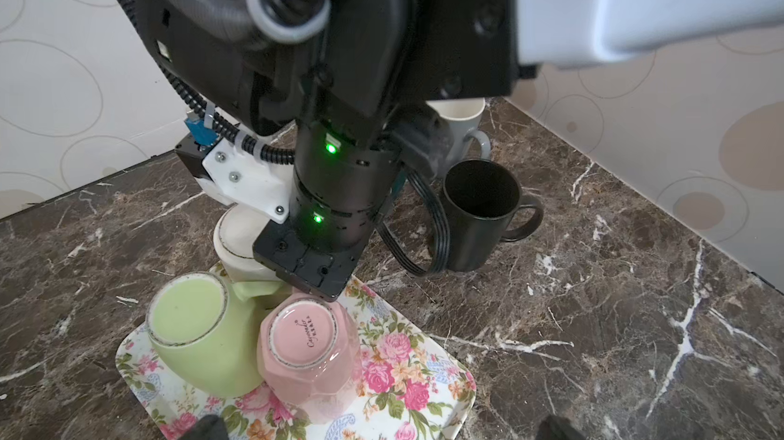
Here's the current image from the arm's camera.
To grab the black mug at pixel column 484, row 197 from the side while staying clear of the pink mug at pixel column 308, row 343, approach from its left or right side, camera's view?
A) left
B) right
B
If the image were mirrored left-to-right, which side would the black mug at pixel column 484, row 197 be on relative to the pink mug at pixel column 308, row 343, right or left?
A) left
B) right
A
Which sideways error, left or right from the camera's view, does the green mug at pixel column 205, row 314 have when the gripper is the reference?
A) right
B) left
B
If the green mug at pixel column 205, row 314 were shoved to the left across the picture, would it head toward the middle or the edge?
A) the edge
B) the middle
A
